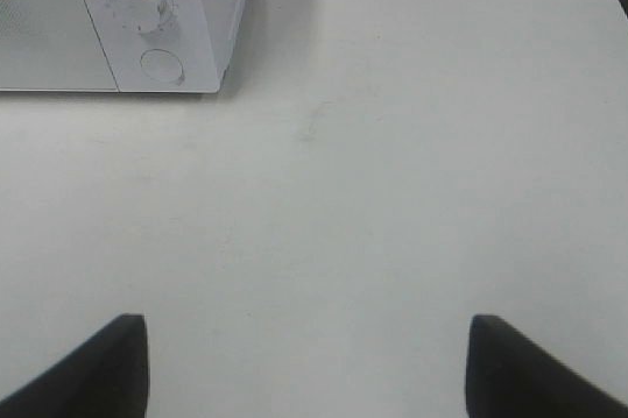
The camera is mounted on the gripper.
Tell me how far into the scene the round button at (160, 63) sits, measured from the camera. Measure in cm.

Maybe 50.1 cm.

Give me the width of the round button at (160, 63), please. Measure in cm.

roughly 3.5 cm

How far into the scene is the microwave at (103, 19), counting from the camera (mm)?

The camera is 470 mm from the microwave at (103, 19).

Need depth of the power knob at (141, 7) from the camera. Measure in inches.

Somewhere near 17.3 in.

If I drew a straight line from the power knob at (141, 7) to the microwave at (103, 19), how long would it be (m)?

They're about 0.049 m apart.

